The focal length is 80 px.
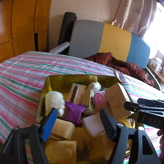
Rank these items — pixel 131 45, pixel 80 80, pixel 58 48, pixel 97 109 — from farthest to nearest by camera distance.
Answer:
pixel 131 45 → pixel 58 48 → pixel 80 80 → pixel 97 109

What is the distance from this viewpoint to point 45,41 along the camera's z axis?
1064 millimetres

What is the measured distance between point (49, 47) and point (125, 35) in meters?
1.260

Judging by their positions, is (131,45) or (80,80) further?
(131,45)

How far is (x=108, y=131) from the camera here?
0.070m

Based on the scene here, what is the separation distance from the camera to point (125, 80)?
40.1 centimetres

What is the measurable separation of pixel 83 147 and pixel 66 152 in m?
0.057

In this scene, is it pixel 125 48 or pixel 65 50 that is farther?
pixel 65 50

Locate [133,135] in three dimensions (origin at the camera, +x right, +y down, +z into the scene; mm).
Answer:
(56, 55, 54)

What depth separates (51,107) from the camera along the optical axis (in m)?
0.175

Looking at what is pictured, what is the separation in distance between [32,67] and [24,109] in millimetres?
263

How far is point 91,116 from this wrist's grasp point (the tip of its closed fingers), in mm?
85

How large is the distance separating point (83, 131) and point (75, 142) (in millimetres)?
60

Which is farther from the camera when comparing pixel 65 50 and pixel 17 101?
pixel 65 50

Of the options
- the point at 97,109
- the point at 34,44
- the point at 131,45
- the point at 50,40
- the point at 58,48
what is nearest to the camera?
the point at 97,109

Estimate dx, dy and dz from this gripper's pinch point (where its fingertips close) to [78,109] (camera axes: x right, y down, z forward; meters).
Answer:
(-0.002, 0.021, 0.052)

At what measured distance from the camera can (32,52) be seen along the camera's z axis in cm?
52.5

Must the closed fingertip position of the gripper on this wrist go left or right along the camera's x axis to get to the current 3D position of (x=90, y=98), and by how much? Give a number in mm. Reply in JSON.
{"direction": "right", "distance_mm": 32}

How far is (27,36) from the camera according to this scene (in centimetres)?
65.2

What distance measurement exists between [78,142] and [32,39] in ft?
3.790

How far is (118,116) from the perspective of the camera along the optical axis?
0.558ft

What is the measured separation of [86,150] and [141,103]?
19.0 centimetres

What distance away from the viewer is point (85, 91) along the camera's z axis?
10.43 inches

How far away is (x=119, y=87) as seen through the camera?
19.4 cm

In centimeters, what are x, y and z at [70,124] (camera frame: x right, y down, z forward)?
(-2.3, 8.3, 13.5)

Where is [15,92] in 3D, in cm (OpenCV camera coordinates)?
(-27.3, 3.5, 22.8)

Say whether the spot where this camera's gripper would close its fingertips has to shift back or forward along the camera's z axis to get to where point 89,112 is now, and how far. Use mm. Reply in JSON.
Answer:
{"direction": "forward", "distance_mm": 69}
